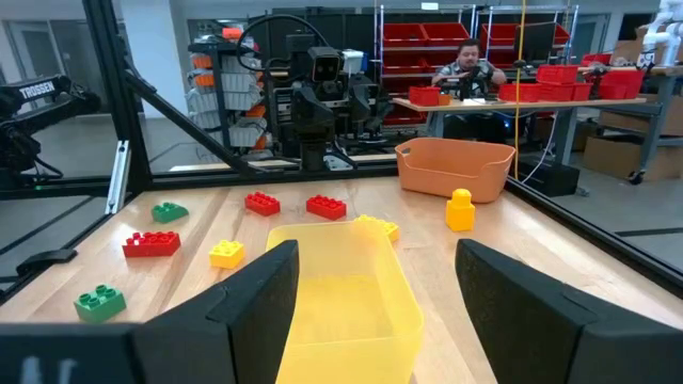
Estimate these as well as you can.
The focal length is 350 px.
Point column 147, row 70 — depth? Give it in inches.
Approximately 153in.

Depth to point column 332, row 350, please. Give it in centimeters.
Approximately 23cm.

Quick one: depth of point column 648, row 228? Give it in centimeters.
Approximately 219cm.

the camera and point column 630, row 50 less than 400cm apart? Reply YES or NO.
YES.

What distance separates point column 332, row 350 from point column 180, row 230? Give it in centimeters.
Approximately 38cm.

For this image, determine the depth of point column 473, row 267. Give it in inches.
Approximately 4in.

